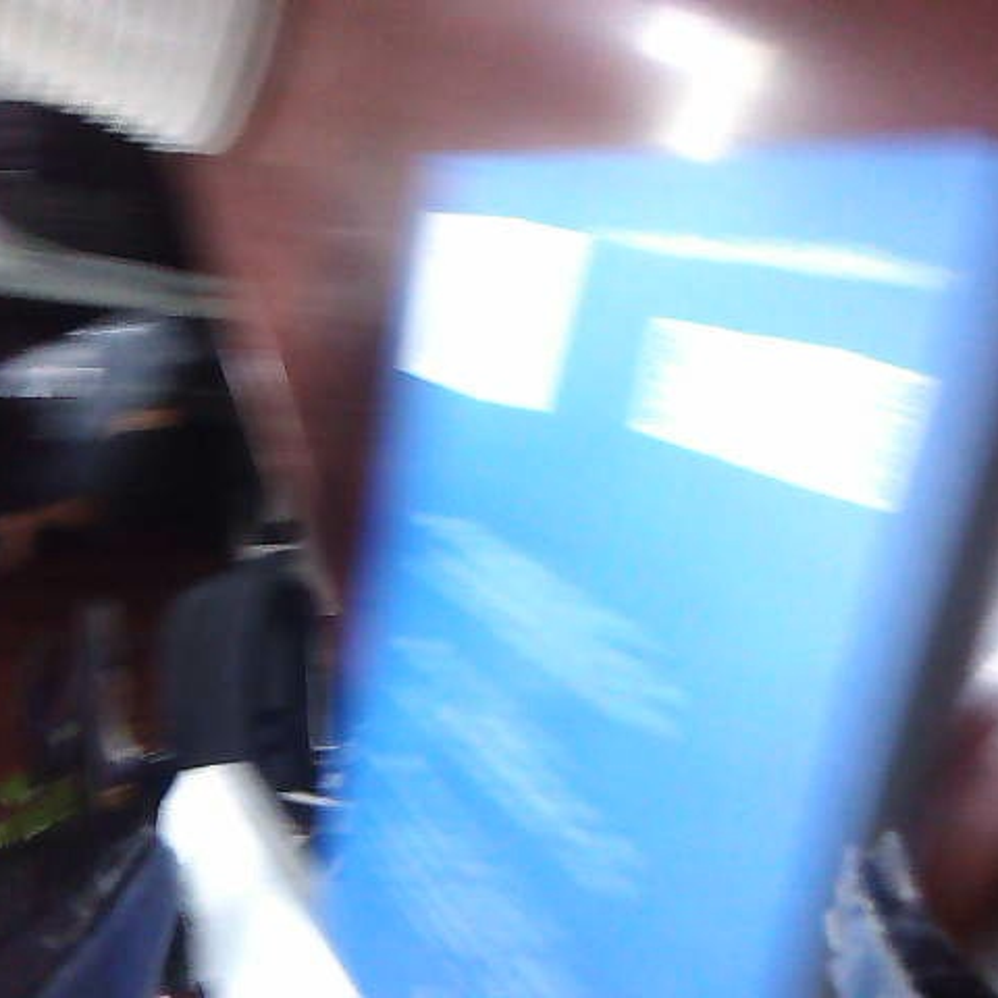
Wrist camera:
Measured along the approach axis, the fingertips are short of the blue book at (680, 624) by 5 centimetres.
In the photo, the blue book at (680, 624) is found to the right of the gripper.
